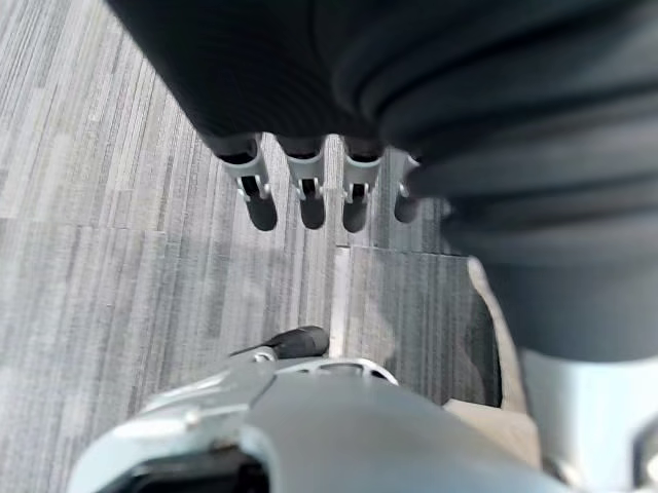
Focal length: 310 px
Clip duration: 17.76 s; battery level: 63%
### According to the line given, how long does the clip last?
17.76 s

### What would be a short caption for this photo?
Robot hand above striped grey flooring

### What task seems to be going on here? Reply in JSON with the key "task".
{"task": "unclear; a robotic hand is held over the floor, with no object clearly being grasped"}

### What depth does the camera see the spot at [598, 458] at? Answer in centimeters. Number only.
7.0

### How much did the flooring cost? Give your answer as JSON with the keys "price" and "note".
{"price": null, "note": "can't tell the price from a photo"}

